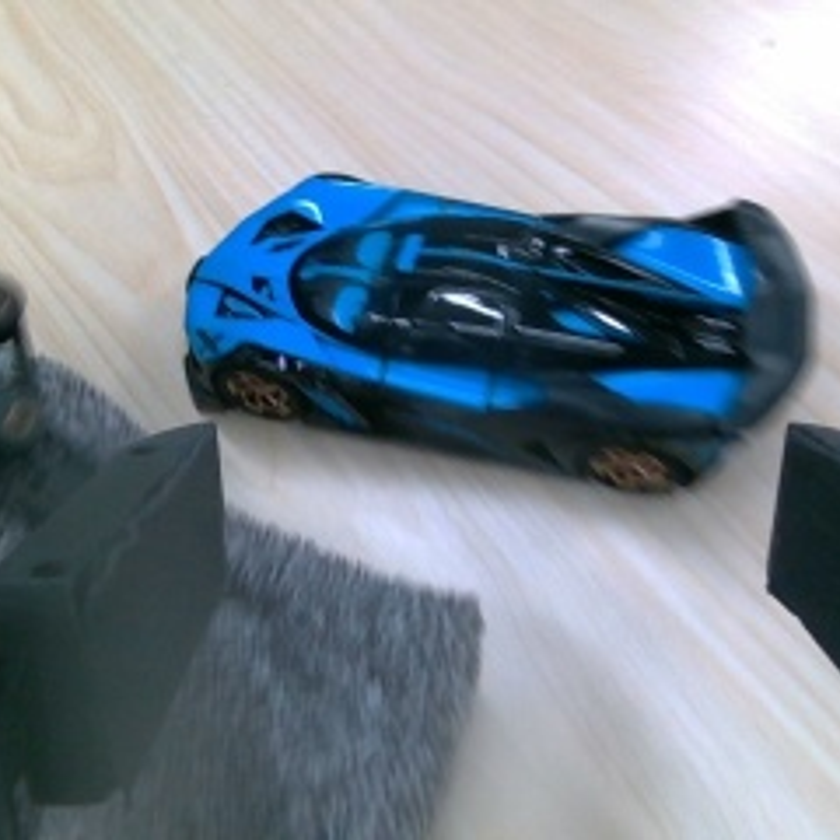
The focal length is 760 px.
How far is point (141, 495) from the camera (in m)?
0.079
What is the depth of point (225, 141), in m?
0.257
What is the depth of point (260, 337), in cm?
18.0
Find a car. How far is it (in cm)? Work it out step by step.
Position in the image: (572, 341)
Endpoints: (188, 315), (806, 353)
Size in pixels = sqrt((806 - 188)^2 + (353 - 315)^2) = 619 px
Physical size: about 14.2 cm
Depth = focal length * physical size / size in pixels = 760 * 14.2 / 619 = 17.4 cm
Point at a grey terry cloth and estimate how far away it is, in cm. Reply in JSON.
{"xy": [302, 750], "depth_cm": 14.9}
